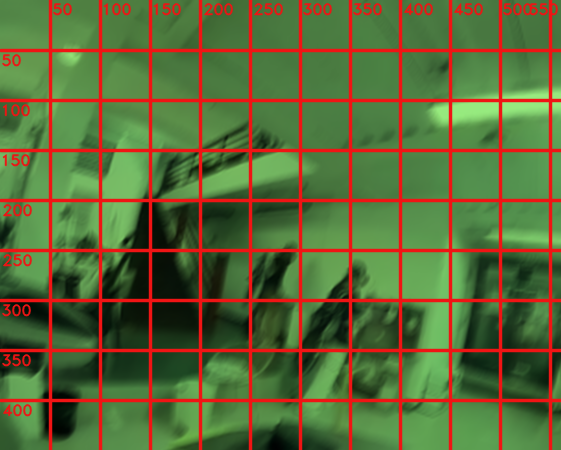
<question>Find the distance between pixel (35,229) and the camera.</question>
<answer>1.34 m</answer>
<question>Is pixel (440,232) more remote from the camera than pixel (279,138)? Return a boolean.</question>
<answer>true</answer>
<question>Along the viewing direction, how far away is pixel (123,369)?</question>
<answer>1.94 m</answer>
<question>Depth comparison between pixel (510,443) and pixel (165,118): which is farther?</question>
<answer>pixel (165,118)</answer>
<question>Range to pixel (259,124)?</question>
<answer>2.63 m</answer>
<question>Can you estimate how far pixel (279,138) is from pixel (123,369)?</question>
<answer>2.60 m</answer>
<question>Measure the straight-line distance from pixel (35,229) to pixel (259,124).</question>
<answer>2.00 m</answer>
